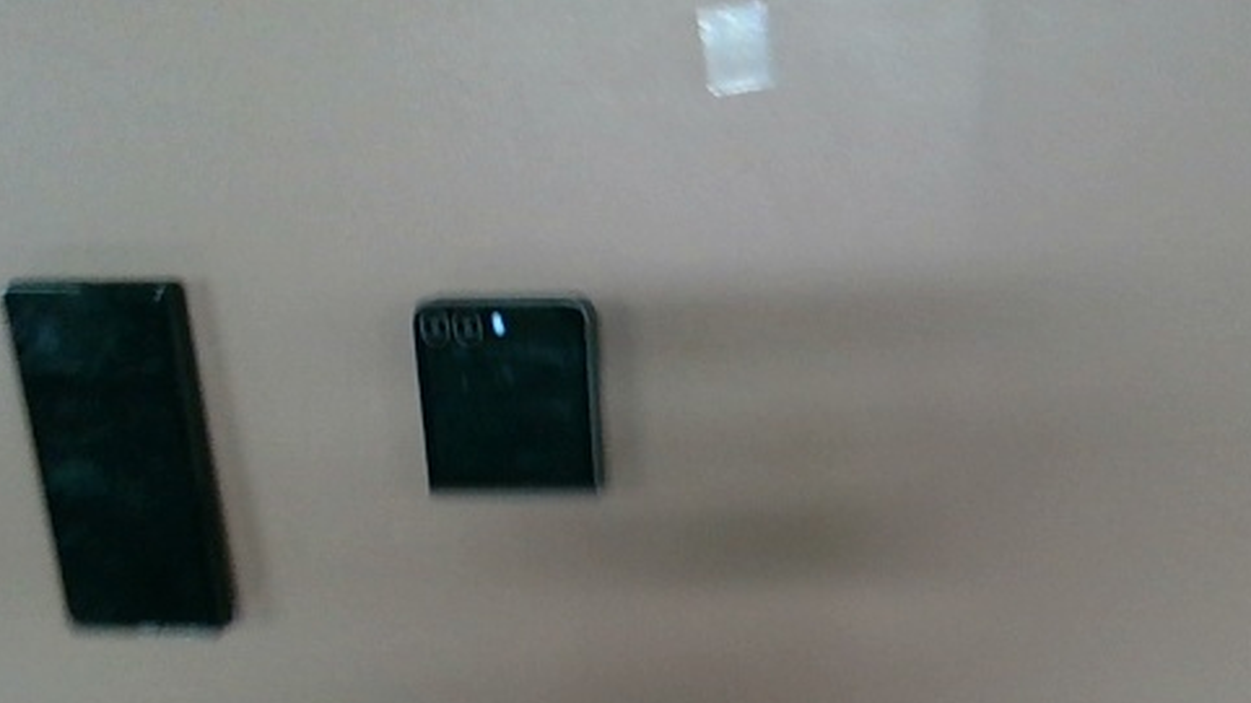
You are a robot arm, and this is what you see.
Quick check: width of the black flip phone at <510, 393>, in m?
about 0.075 m

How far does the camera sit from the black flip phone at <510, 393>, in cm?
about 41.6 cm

